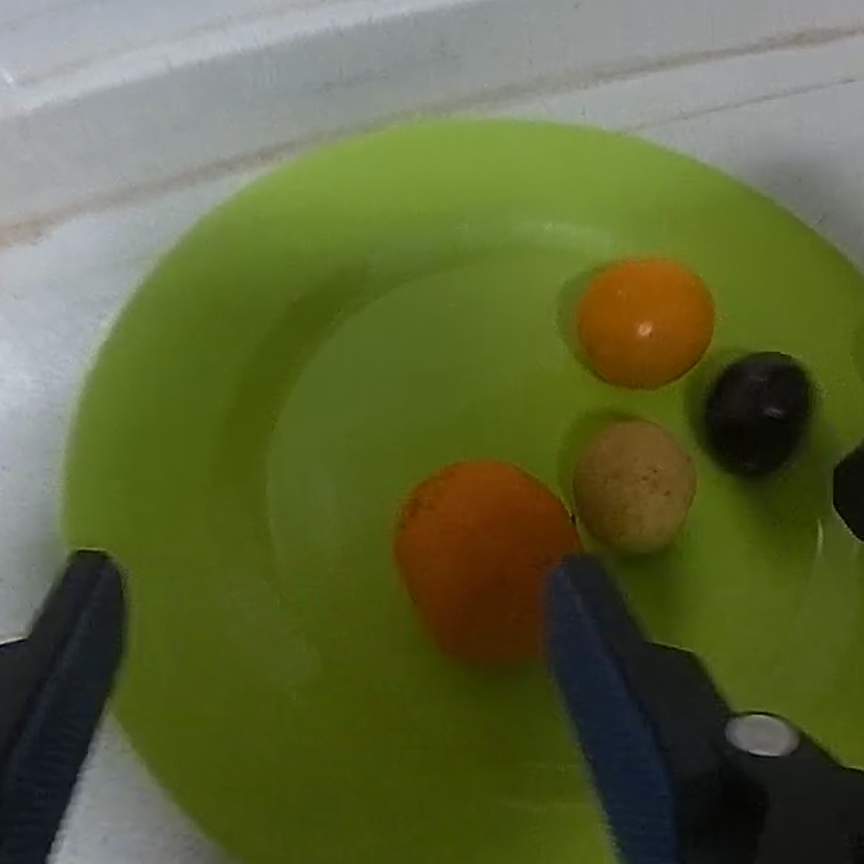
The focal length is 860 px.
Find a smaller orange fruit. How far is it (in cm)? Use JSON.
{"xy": [645, 317], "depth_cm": 19.1}
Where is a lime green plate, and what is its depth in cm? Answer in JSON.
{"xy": [205, 381], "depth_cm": 20.3}
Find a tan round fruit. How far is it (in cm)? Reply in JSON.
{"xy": [635, 479], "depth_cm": 17.2}
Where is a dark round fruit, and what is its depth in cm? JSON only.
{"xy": [761, 409], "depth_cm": 17.9}
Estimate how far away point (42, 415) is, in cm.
21.6
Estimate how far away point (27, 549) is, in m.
0.193
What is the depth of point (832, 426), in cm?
19.4
